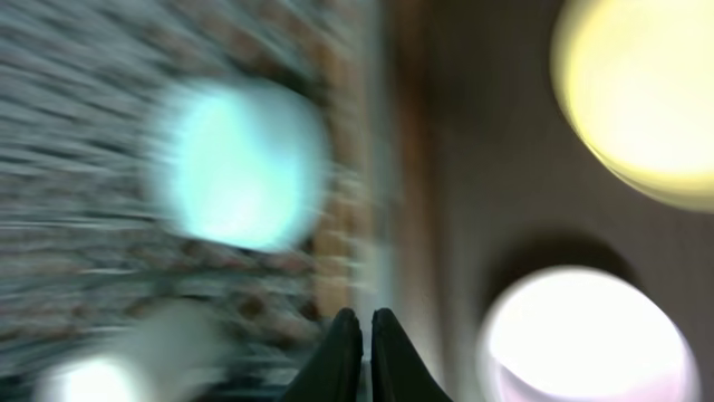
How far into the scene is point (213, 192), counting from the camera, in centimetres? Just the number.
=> 20.8
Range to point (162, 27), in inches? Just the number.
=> 12.7
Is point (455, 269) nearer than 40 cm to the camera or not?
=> yes
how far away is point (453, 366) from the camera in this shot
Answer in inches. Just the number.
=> 11.0
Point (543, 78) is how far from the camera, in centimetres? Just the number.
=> 28.0
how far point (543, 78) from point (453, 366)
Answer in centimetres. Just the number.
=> 23.4
